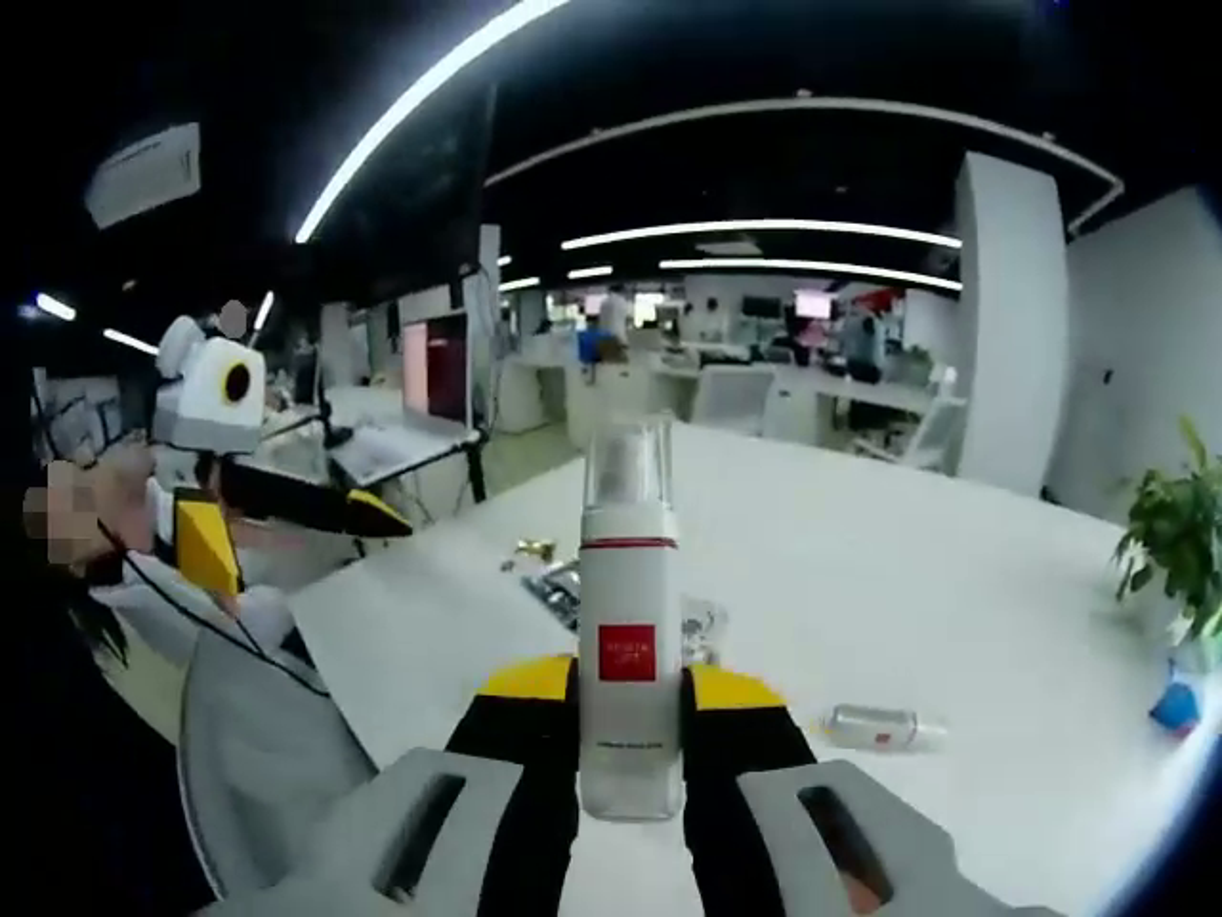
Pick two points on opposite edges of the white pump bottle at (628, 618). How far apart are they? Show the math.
Physical span ≈ 2.7 cm
Edge pixels: (579, 618), (682, 618)
Span in the image = 682 − 579 = 103 px
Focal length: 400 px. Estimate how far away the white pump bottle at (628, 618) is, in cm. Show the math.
Distance from the camera = focal length × physical span / span in the image = 400 × 2.7 / 103 = 10.5 cm
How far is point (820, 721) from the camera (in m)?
0.305
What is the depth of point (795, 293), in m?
4.533
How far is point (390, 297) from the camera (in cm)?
70.5
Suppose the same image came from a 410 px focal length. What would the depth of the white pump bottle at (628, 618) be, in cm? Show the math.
Distance from the camera = focal length × physical span / span in the image = 410 × 2.7 / 103 = 10.7 cm
